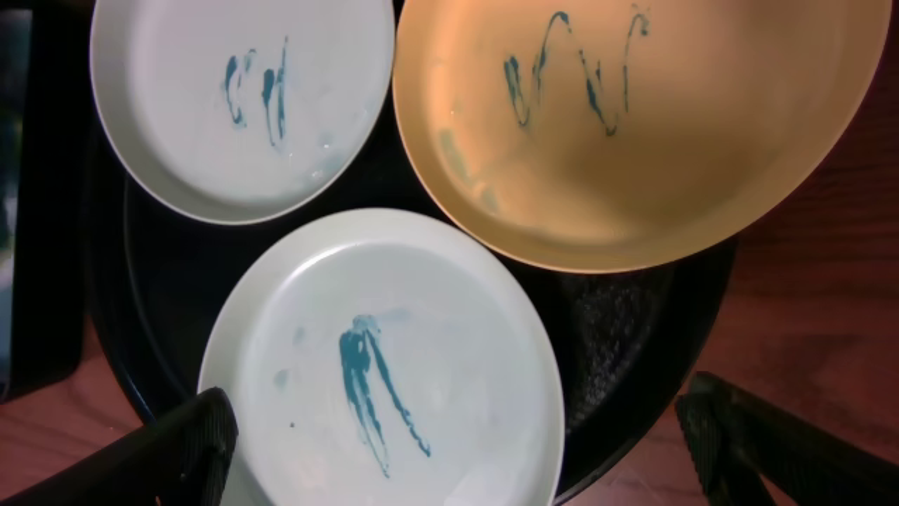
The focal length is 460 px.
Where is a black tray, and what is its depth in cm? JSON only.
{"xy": [617, 338], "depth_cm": 20.7}
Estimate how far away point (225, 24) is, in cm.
26.0
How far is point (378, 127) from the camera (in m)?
0.245
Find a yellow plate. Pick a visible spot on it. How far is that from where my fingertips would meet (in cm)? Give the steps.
Where the fingertips would meet: pixel (444, 418), depth ≈ 9.5 cm
Yellow plate: pixel (634, 127), depth ≈ 20.1 cm
Forward = object depth - fingertip depth = 20.1 - 9.5 = 10.6 cm
Right of the fingertips ≈ 8.4 cm
Down from the fingertips ≈ -9.0 cm
Straight-line distance = √(forward² + right² + down²) = √(10.6² + 8.4² + (-9.0)²) = 16.2 cm
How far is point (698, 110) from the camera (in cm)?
19.0
